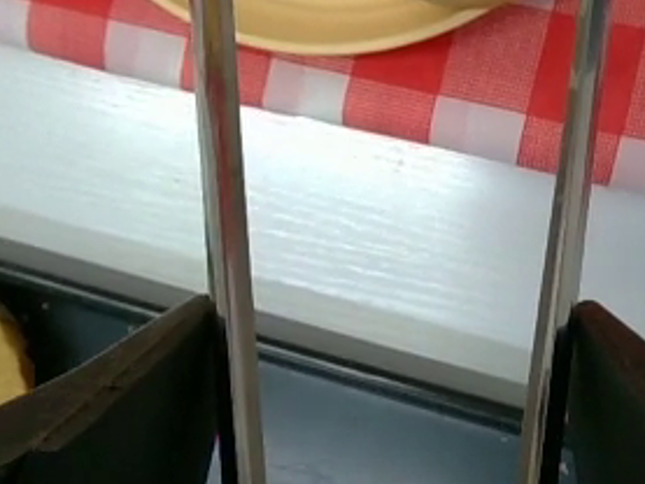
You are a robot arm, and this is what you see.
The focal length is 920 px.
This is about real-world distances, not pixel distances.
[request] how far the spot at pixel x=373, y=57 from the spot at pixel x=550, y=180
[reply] Best guess: 6.9 centimetres.
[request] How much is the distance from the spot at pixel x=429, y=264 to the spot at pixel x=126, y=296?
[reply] About 10.2 centimetres, straight-line.
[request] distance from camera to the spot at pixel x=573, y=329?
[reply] The camera is 13.4 centimetres from the spot at pixel x=573, y=329.
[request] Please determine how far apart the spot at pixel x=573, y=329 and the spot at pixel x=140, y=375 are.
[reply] Somewhere around 6.3 centimetres.
